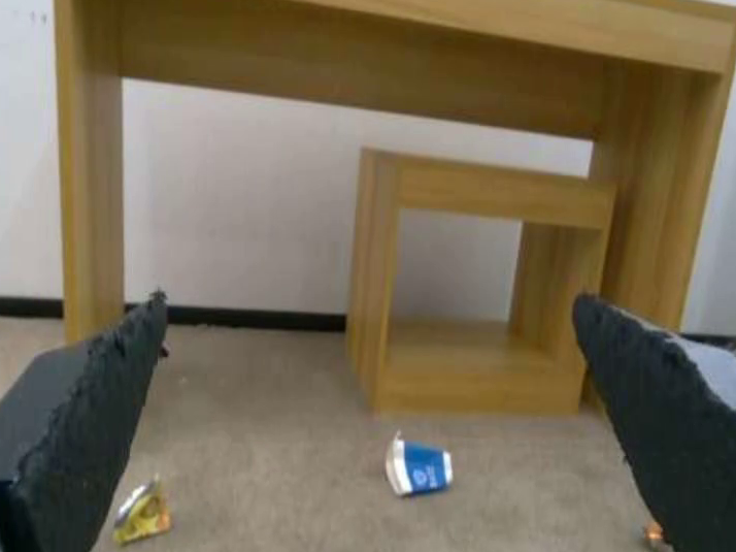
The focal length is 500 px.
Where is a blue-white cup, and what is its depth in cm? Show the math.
Position in the image: (419, 465)
Edges: (384, 459), (451, 482)
Size in pixels = √((451 - 384)² + (482 - 459)²) = 71 px
Actual size ≈ 13.5 cm
Distance from the camera = focal length · actual size / size in pixels = 500 · 13.5 / 71 = 95.1 cm
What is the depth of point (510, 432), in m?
1.205
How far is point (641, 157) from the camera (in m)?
1.235
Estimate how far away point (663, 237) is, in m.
1.163
